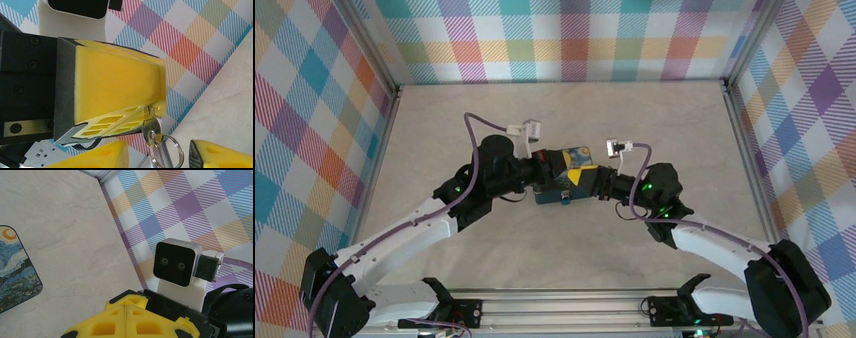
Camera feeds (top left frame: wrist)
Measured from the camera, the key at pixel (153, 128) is 0.105 m away.
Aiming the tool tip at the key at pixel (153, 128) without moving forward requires 0.003 m to the left and 0.000 m up.
